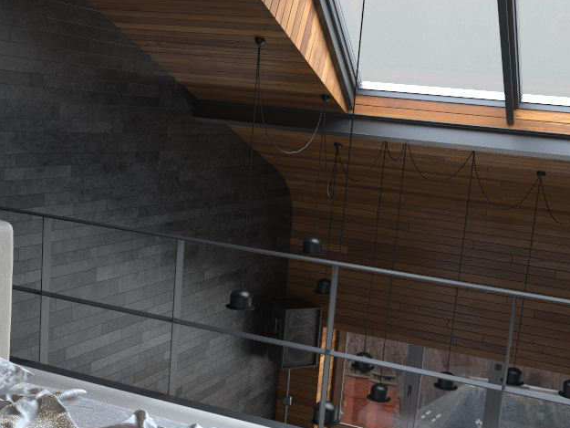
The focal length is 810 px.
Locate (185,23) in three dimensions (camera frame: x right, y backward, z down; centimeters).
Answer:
(-67, -565, -130)

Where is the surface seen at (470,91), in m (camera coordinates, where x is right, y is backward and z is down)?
(1.43, -6.22, -0.94)

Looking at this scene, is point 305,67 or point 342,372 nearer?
point 305,67

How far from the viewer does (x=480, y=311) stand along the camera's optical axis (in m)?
8.42

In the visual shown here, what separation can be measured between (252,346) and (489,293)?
2.60m

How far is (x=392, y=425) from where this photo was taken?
946 centimetres

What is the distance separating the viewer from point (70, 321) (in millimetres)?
5939

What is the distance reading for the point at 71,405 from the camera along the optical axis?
8.93 feet

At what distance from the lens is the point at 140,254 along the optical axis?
6636 millimetres

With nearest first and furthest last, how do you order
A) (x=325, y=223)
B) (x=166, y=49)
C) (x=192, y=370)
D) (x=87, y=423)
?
(x=87, y=423), (x=166, y=49), (x=192, y=370), (x=325, y=223)

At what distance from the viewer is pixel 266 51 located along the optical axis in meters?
5.77

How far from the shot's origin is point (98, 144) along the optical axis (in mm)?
5987

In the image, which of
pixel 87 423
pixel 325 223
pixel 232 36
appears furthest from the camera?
pixel 325 223

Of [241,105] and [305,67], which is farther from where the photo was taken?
[241,105]

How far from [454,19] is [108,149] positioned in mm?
2675

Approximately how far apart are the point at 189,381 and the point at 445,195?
311cm

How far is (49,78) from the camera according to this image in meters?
5.45

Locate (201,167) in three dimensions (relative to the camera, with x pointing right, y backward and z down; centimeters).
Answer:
(-75, -732, -41)

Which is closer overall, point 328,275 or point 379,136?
point 379,136

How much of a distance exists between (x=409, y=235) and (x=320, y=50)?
328cm

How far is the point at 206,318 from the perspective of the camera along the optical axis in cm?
775

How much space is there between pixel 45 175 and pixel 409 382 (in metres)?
5.34

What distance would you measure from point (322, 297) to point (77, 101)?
4.29 metres
